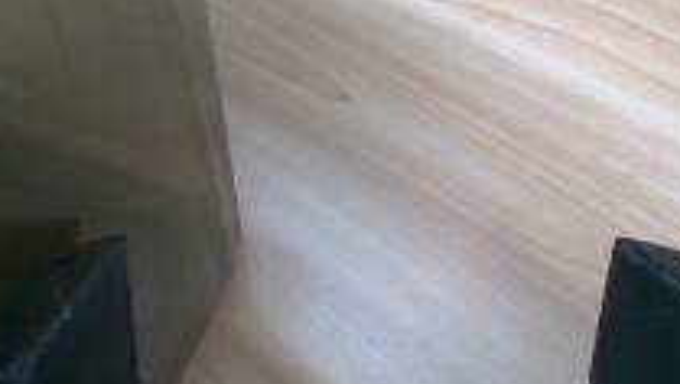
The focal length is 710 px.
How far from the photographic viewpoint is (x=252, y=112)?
19.8cm

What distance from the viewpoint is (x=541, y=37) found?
0.21 m

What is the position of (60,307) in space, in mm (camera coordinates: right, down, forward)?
(-31, 13, 75)

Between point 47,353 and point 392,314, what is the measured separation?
0.10 meters

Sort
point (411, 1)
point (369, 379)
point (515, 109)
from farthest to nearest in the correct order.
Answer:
point (411, 1), point (515, 109), point (369, 379)

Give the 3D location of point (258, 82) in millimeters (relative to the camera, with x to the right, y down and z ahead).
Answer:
(-24, -31, 205)

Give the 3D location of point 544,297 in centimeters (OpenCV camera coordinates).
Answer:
(4.5, 2.4, 15.8)

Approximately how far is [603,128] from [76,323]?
0.15m

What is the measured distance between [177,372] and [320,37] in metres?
0.11

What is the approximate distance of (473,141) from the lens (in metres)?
0.19

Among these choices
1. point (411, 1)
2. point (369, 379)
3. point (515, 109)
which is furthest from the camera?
point (411, 1)

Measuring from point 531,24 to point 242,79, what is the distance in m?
0.08

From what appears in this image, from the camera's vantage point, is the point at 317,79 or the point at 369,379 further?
the point at 317,79

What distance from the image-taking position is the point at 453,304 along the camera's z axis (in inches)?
6.26

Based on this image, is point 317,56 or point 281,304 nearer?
point 281,304

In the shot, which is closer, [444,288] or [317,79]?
[444,288]

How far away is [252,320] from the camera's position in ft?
0.52

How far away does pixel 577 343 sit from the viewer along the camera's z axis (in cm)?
15.2

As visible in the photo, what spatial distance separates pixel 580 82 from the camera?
0.20 m

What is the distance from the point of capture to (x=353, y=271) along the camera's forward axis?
0.17 m

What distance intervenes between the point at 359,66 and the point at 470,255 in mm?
69

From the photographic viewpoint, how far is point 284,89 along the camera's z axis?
20.2cm

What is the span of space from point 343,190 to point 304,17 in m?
0.07
